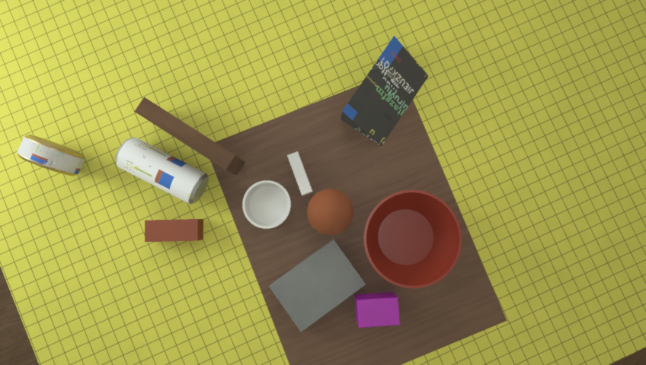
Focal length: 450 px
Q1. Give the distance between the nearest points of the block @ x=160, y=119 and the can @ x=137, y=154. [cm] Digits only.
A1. 2.2

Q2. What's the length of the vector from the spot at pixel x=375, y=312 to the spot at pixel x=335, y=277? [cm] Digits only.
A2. 7.7

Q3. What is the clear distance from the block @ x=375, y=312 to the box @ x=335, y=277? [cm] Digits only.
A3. 0.7

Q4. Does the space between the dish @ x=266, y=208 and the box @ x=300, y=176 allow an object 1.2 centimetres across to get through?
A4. yes

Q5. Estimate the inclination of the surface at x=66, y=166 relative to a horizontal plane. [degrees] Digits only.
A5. 64

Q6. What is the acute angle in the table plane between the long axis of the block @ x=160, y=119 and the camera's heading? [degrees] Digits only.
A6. 60

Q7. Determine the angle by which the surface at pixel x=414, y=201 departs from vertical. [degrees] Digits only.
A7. 27

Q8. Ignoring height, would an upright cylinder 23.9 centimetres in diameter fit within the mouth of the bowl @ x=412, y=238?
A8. no

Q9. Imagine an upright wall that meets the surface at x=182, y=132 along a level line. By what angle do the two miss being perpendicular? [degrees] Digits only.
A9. 0

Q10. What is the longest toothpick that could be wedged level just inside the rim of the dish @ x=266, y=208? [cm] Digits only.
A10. 6.7

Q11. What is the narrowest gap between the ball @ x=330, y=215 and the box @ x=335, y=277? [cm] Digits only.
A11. 0.8

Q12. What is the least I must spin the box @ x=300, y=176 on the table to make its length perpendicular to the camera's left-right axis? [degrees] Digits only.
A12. 23

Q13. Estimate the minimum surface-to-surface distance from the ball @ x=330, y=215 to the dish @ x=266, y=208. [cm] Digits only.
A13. 2.7

